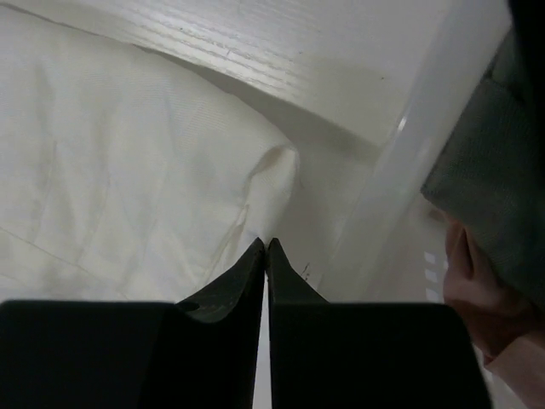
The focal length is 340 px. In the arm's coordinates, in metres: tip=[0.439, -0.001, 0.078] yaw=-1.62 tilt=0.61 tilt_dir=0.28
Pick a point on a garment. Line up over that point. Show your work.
Garment: at (142, 176)
Spot straight below the gripper: (293, 204)
Offset right in the picture ≈ -0.086 m
Offset up in the picture ≈ 0.018 m
Picture right, in the arm's axes = (cos(yaw), sin(yaw)) = (cos(-1.62), sin(-1.62)) = (-0.049, -0.999)
Picture up, in the arm's axes = (-sin(yaw), cos(yaw)) = (0.999, -0.049)
Move = offset right * picture right + offset up * picture up = -0.086 * (-0.049, -0.999) + 0.018 * (0.999, -0.049) = (0.022, 0.085) m
Goal = tip + move = (0.439, -0.001) + (0.022, 0.085) = (0.461, 0.084) m
Distance to move = sqrt(0.022^2 + 0.085^2) = 0.088 m
Already lined up (within 0.02 m)? 0.088 >= 0.02, so no
